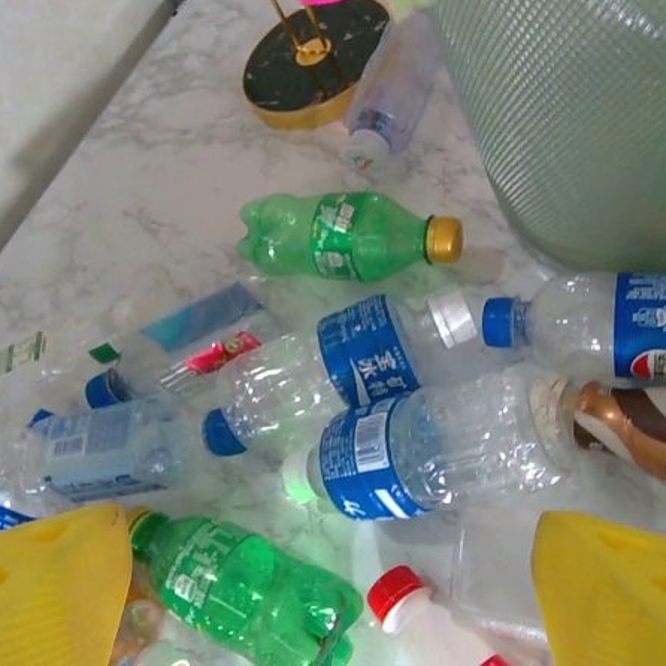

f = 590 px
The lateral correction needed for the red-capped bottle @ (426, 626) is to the right.
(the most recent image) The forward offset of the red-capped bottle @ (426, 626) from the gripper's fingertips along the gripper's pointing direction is 14.7 cm.
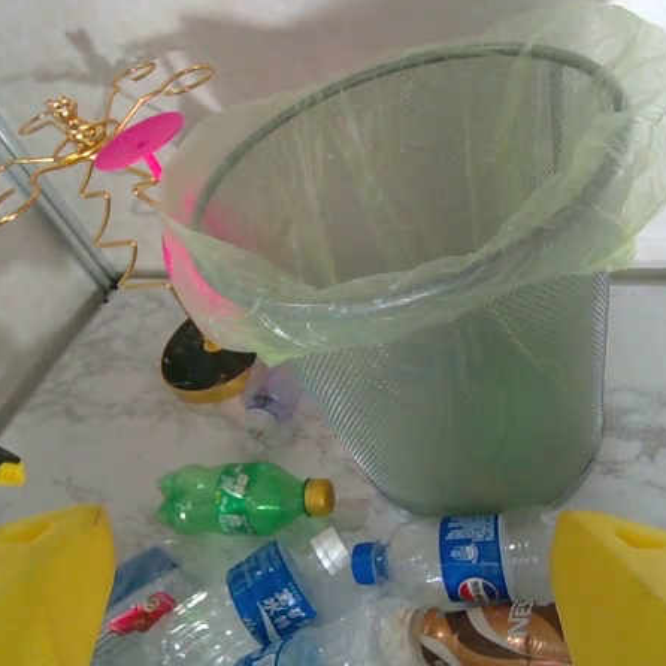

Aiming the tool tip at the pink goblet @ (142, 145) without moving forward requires 14.4 cm to the left and 0.3 cm up.
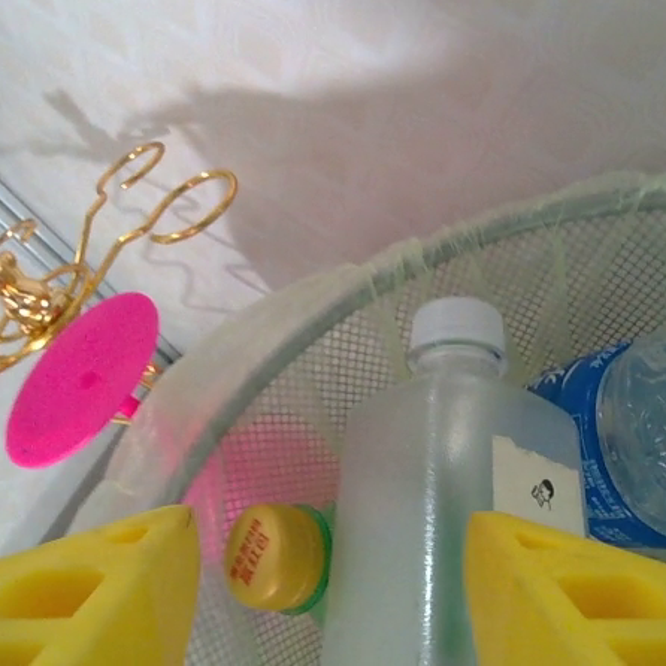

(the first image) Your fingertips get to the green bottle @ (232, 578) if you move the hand 5.3 cm to the left, 18.5 cm down and 15.2 cm forward.
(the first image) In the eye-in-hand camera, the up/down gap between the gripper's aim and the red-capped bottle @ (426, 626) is 21.3 cm down.
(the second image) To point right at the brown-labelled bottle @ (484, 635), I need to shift 9.4 cm to the right and 26.1 cm down.
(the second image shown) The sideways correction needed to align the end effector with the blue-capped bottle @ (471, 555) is 9.3 cm to the right.
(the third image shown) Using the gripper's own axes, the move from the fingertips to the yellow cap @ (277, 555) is 1.6 cm to the left, 6.3 cm down and 5.5 cm forward.
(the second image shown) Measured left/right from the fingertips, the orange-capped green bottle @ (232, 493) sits 8.4 cm to the left.
